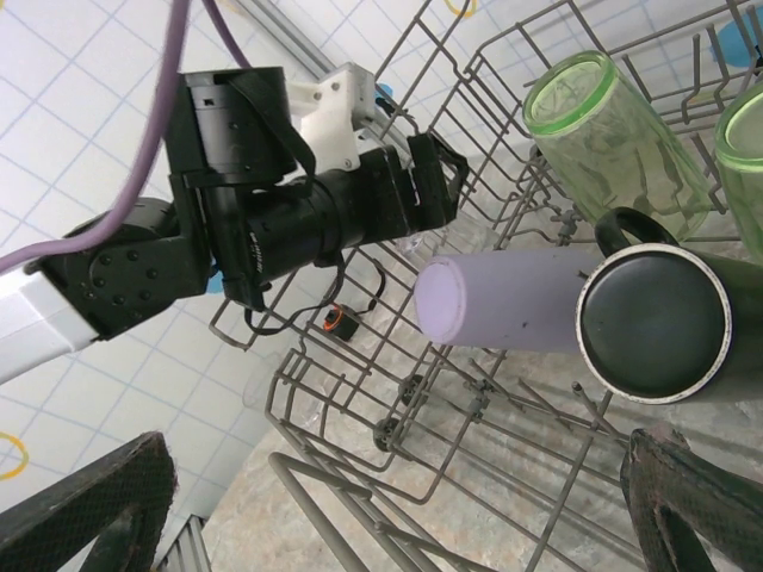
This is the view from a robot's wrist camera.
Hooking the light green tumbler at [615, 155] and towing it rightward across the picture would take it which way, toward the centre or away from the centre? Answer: away from the centre
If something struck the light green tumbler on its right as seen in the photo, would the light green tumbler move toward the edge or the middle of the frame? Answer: the middle
